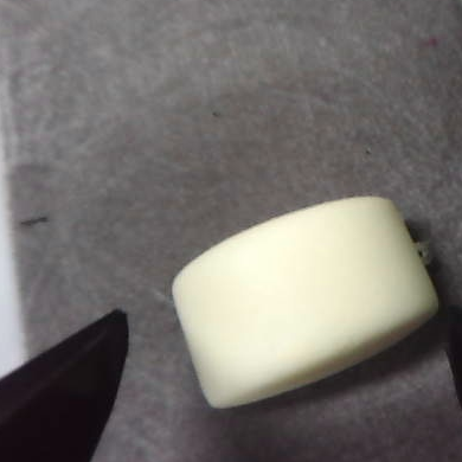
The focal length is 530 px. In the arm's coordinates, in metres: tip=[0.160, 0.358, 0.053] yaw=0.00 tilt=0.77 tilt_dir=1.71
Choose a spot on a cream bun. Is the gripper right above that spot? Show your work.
Cream bun: pixel (308, 301)
Spot straight below the gripper: (291, 326)
Gap right in the image ~ 0.005 m
Gap up in the image ~ 0.004 m
Image right, in the arm's axes = (cos(yaw), sin(yaw)) = (cos(0.00), sin(0.00)) = (1.000, 0.000)
Image up, in the arm's axes = (-sin(yaw), cos(yaw)) = (0.000, 1.000)
Move = gap right * image right + gap up * image up = 0.005 * (1.000, 0.000) + 0.004 * (0.000, 1.000) = (0.005, 0.004) m
Target = tip + move = (0.160, 0.358) + (0.005, 0.004) = (0.165, 0.362) m
Distance to move = sqrt(0.005**2 + 0.004**2) = 0.006 m
Lined up (within 0.02 m)? 0.006 < 0.02, so yes
